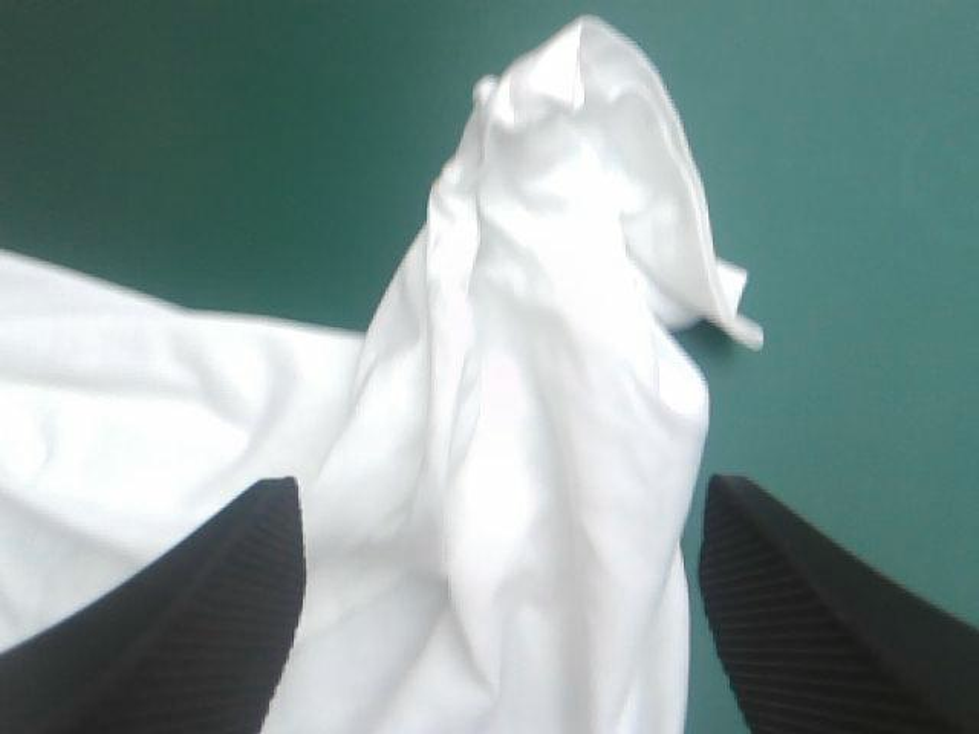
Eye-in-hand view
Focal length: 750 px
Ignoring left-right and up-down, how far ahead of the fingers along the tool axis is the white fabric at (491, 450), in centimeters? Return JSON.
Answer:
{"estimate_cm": 15.5}
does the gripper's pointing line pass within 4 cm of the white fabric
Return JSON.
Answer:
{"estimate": false}
